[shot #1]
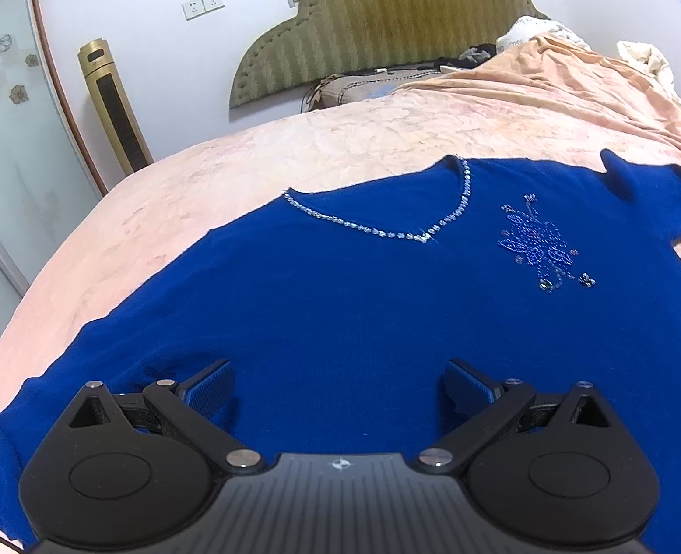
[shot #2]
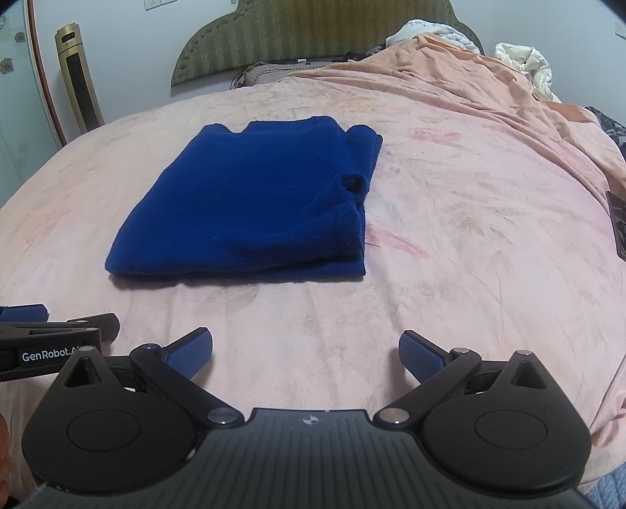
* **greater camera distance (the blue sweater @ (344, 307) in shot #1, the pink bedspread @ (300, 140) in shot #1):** the pink bedspread
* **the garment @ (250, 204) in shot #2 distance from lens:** 226 mm
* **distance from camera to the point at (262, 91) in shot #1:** 1211 mm
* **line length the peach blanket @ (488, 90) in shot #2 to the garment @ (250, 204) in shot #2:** 654 mm
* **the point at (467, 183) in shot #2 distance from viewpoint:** 264 mm
